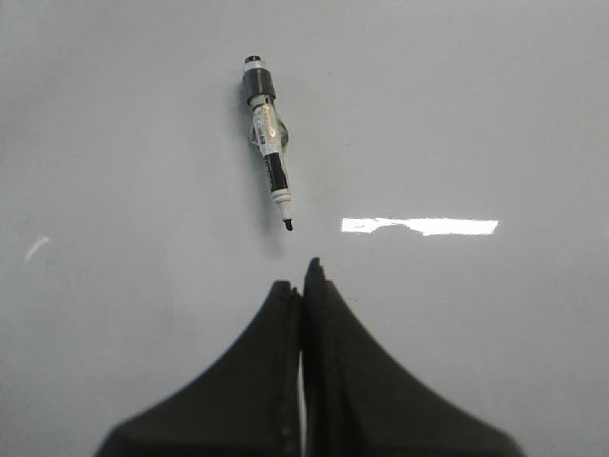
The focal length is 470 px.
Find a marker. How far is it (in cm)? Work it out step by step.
Location: (269, 132)
Opposite edges: (246, 59), (291, 213)
Size in the image = √((291 - 246)² + (213 - 59)²) = 160 px
Physical size ≈ 12.6 cm
Depth = focal length × physical size / size in the image = 470 × 12.6 / 160 = 37.0 cm
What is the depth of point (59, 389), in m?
0.36
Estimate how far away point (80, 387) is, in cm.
35.6
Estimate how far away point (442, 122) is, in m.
0.38
